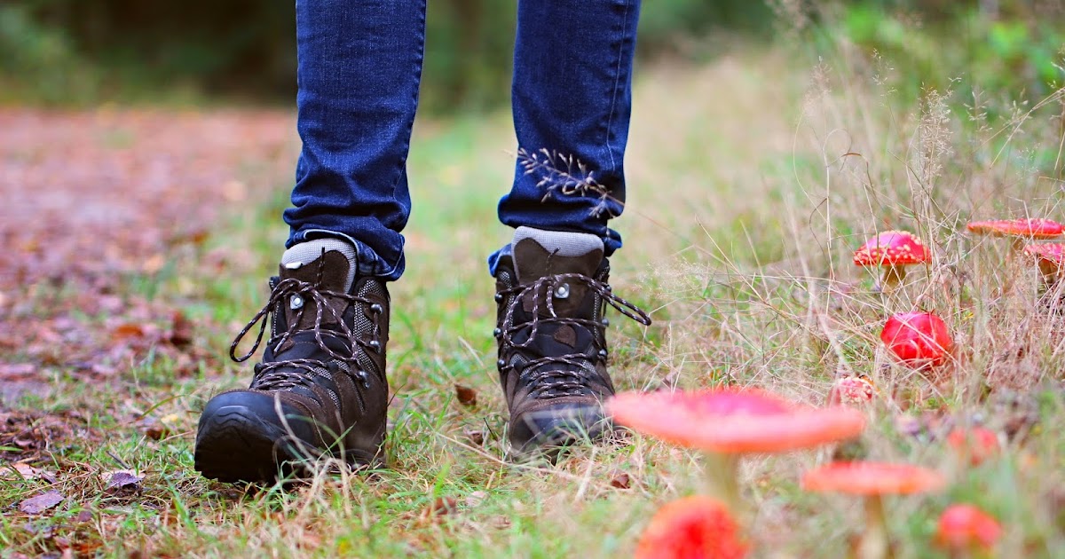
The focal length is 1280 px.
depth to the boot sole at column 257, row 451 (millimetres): 874
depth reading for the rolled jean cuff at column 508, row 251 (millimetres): 1033
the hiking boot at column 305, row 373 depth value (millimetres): 932
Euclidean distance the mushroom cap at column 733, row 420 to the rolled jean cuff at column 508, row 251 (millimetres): 392
